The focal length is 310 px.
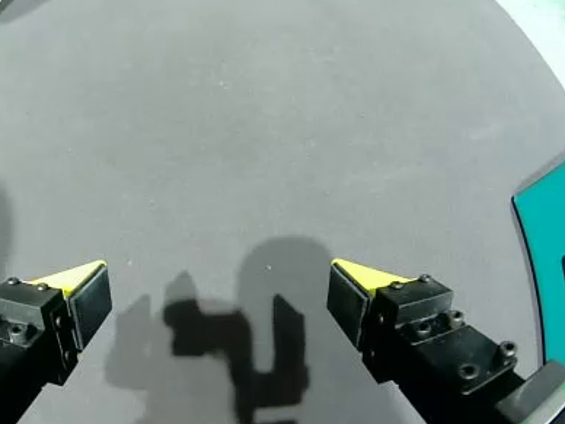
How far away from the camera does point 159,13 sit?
0.280m

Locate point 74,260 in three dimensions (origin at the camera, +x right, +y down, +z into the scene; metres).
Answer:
(-0.152, 0.043, 0.194)

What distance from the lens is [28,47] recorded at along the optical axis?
0.246m

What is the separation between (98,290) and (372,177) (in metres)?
0.213

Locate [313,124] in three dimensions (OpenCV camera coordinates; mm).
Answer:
(28, -73, 256)

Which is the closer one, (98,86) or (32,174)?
(32,174)

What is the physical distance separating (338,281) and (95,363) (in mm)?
182

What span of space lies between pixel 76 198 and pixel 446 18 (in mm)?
521

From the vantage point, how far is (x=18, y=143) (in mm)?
211

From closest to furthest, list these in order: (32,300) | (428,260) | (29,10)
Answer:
(32,300)
(428,260)
(29,10)

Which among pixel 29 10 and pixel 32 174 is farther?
pixel 29 10

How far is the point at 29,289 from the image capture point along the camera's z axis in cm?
6.7

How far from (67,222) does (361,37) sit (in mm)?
349

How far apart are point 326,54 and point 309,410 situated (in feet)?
1.033

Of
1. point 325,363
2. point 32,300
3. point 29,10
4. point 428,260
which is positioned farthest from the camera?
point 29,10

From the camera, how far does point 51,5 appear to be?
10.76 inches

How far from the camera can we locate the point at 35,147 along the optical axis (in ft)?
0.699

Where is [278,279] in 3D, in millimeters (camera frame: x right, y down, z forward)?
(-1, 47, 214)

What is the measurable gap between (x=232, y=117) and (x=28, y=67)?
260 mm

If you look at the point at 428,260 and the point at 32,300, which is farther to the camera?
the point at 428,260

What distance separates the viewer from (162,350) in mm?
187

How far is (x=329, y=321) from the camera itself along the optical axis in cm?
20.9

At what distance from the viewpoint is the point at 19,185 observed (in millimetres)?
200
